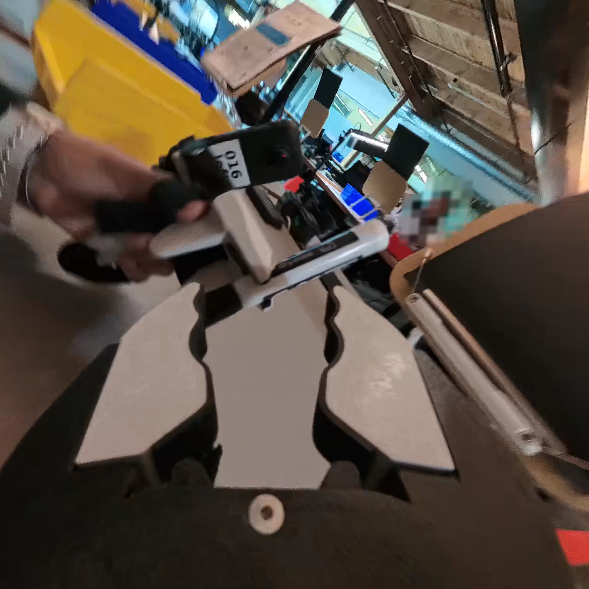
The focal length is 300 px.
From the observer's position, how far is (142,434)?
2.46 inches

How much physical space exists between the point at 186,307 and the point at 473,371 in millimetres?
364

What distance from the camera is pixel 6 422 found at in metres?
0.144

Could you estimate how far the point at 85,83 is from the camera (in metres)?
0.325

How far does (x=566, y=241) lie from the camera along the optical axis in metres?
0.422

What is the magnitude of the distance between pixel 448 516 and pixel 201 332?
0.253 ft

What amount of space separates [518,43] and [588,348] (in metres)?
5.668

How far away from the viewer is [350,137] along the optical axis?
7.440 feet

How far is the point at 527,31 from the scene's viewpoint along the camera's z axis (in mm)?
2623

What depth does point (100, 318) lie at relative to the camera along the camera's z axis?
225mm

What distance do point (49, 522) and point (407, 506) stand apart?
6.2cm

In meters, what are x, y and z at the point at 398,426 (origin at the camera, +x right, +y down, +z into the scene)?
(0.023, 0.031, 0.072)

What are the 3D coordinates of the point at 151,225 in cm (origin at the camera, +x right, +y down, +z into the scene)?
(-8.7, -4.1, 17.6)

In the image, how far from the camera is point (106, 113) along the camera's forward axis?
0.357 meters

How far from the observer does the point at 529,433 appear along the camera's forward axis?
32.4 cm

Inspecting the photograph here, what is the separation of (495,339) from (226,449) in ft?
1.097

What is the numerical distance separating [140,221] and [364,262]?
6.496ft

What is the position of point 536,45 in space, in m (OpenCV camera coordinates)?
(1.952, -2.027, 2.774)
